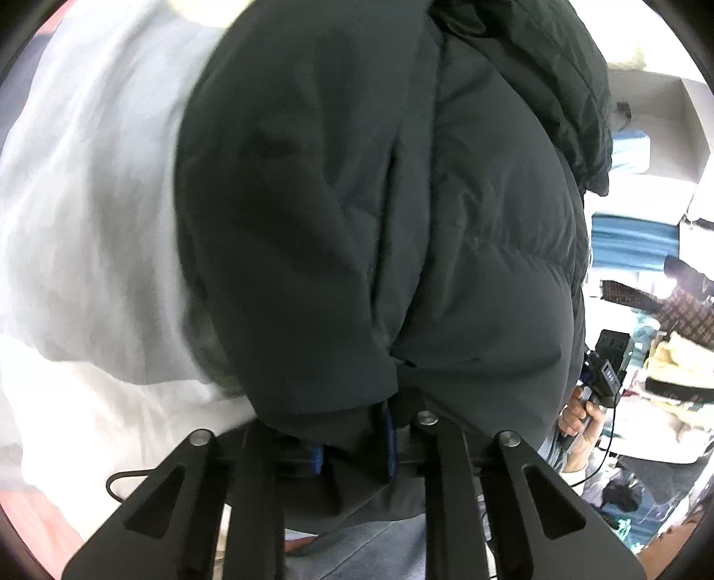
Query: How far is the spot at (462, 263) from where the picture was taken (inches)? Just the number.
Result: 4.5
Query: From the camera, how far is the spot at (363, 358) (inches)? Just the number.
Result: 3.4
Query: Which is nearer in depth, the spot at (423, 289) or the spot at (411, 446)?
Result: spot at (411, 446)
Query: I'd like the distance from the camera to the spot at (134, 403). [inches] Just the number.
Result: 3.0
